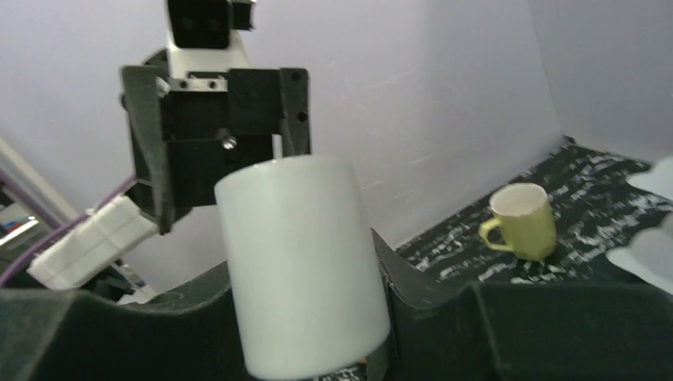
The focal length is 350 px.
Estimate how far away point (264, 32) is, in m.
0.638
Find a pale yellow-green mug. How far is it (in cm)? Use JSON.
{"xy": [522, 218], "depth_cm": 51.8}
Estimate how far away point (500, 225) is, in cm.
55.5
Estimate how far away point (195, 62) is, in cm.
25.5
